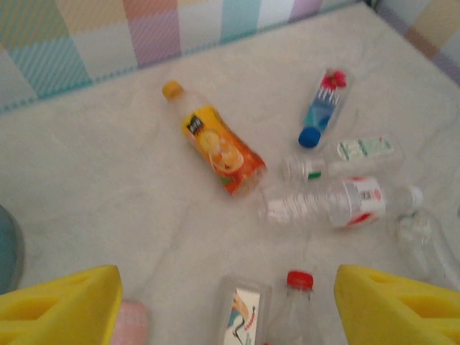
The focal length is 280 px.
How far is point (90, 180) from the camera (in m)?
0.40
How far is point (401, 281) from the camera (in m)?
0.08
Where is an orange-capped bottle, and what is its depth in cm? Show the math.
Location: (240, 168)
Edges: (196, 148), (224, 122)
Span in the image = √((224 - 196)² + (148 - 122)²) = 38 px
Real span ≈ 5.4 cm
Depth = focal length · real span / span in the image = 280 · 5.4 / 38 = 39.8 cm
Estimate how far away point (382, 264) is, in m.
0.38
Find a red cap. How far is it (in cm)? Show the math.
Location: (299, 279)
Edges: (287, 279), (313, 279)
Span in the image = 313 - 287 = 26 px
Real span ≈ 2.9 cm
Depth = focal length · real span / span in the image = 280 · 2.9 / 26 = 31.2 cm
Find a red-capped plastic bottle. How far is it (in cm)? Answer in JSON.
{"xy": [292, 326], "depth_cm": 30.2}
